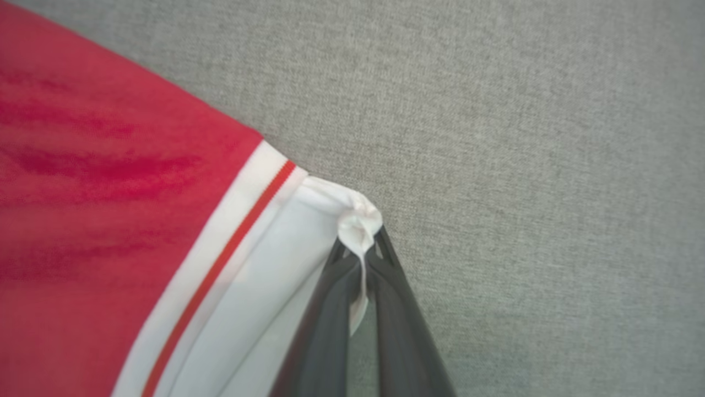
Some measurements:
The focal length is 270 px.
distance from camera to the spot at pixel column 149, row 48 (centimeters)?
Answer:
9.2 cm
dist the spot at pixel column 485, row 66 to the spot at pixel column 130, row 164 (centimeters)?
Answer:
13.7 cm
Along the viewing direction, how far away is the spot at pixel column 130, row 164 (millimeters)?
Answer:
87 mm
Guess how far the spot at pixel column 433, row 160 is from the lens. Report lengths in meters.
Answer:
0.104 m
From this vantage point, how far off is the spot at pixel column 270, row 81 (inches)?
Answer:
3.8 in
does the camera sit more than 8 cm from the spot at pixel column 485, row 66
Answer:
yes
